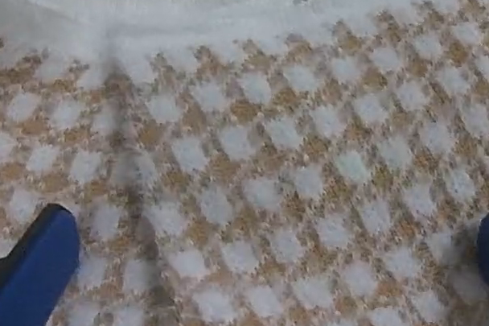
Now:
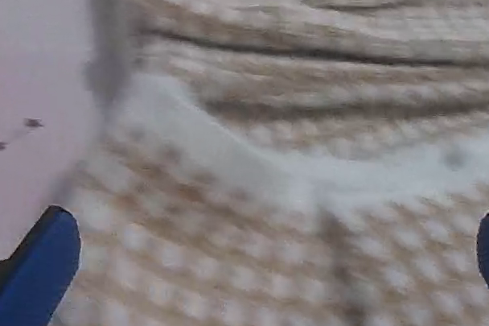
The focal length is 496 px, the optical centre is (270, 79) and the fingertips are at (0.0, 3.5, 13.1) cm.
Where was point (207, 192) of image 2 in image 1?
out of view
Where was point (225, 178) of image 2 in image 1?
out of view
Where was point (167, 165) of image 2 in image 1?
out of view
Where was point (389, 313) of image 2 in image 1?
[175, 201]
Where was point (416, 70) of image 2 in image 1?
out of view
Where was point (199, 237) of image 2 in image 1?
out of view
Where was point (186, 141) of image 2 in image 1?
out of view
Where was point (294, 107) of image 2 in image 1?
out of view
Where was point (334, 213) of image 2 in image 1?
[119, 63]
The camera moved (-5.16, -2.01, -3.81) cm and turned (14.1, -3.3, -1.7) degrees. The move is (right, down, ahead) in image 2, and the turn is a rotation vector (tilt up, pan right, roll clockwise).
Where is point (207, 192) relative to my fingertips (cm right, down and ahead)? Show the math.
In image 1: out of view, so can't triangulate
Depth: about 15.0 cm
Right of the camera = (x - centre x) * depth / focal length = (207 - 270) * 15.0 / 496 = -1.9 cm
Down from the camera = (y - centre y) * depth / focal length = (192 - 79) * 15.0 / 496 = 3.4 cm
From the fingertips = (right, down, depth) - fingertips = (-1.9, 3.4, 15.0) - (0.0, 3.5, 13.1) = (-1.9, -0.1, 1.9) cm
Between the fingers? no
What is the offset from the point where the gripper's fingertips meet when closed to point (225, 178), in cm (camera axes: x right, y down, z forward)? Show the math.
In image 1: out of view, so can't triangulate
Depth: about 15.5 cm
Right of the camera = (x - centre x) * depth / focal length = (225 - 270) * 15.5 / 496 = -1.4 cm
Down from the camera = (y - centre y) * depth / focal length = (178 - 79) * 15.5 / 496 = 3.1 cm
From the fingertips = (right, down, depth) - fingertips = (-1.4, 3.1, 15.5) - (0.0, 3.5, 13.1) = (-1.4, -0.4, 2.4) cm
Between the fingers? no
